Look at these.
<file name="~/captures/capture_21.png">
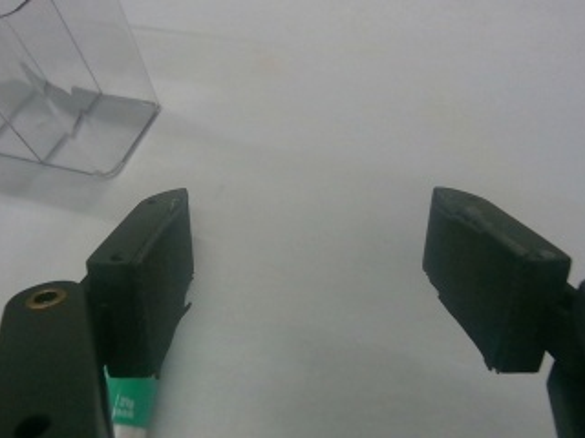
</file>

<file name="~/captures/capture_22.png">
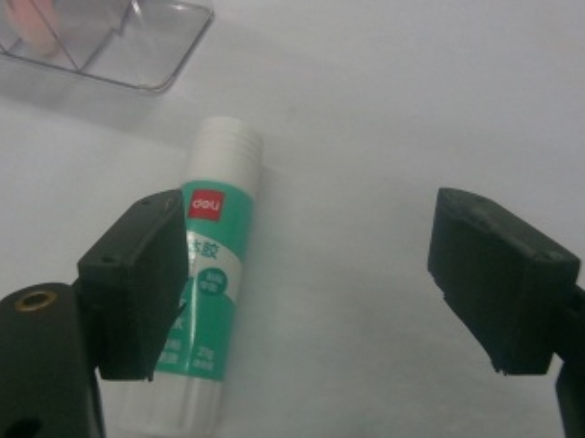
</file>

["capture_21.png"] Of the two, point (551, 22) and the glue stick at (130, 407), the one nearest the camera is the glue stick at (130, 407).
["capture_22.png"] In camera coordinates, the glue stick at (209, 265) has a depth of 11.2 centimeters.
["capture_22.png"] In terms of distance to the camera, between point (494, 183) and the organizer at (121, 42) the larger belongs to the organizer at (121, 42).
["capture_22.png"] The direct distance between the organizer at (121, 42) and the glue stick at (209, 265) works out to 13.4 centimeters.
